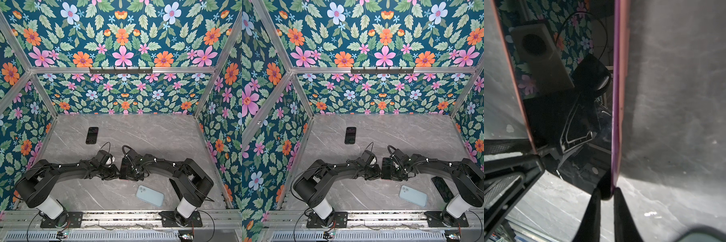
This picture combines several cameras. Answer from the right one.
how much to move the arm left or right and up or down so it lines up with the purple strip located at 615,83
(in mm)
7 right, then 70 up
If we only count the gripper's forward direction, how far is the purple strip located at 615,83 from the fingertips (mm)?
11
